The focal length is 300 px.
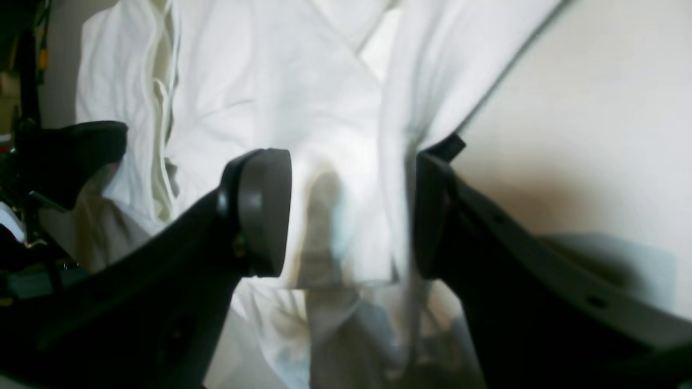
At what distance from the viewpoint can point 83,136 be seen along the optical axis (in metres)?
0.282

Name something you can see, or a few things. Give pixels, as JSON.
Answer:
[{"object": "shirt", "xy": [281, 81]}]

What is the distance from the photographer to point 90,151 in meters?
0.289
